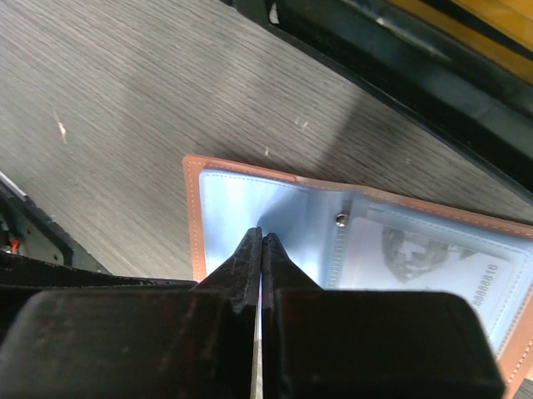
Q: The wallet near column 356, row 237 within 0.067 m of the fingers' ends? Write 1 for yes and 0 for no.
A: 1
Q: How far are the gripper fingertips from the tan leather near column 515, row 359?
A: 108 mm.
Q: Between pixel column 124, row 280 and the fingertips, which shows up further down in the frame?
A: Pixel column 124, row 280.
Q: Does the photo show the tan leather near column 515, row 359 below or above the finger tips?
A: Below.
